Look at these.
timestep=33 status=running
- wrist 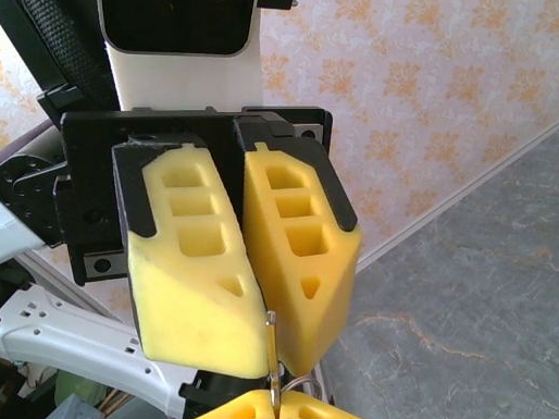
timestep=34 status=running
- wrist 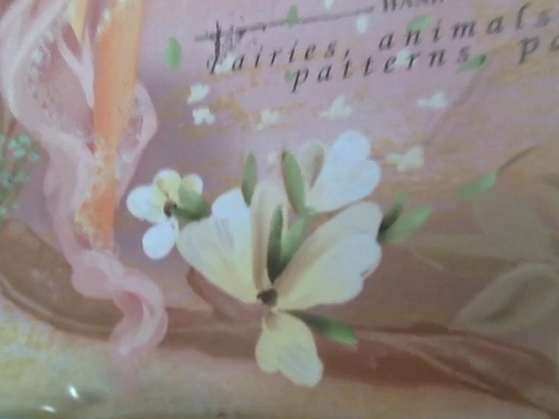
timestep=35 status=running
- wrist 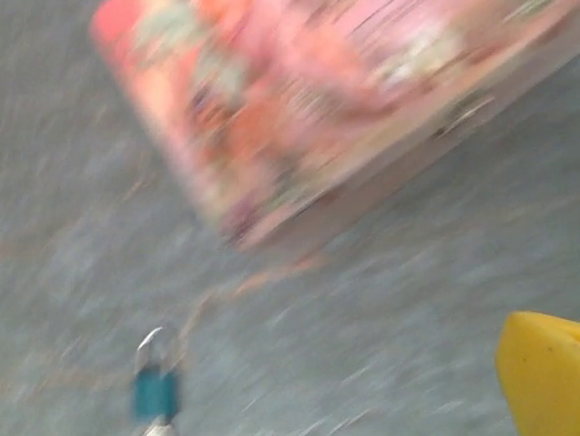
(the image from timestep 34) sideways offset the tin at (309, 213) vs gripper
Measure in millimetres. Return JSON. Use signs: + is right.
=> {"right_mm": 3}
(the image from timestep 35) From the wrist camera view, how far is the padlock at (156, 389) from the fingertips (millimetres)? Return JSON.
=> {"estimate_mm": 235}
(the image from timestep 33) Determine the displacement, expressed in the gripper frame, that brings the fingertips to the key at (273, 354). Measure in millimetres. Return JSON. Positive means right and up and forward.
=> {"right_mm": -2, "up_mm": 14, "forward_mm": 3}
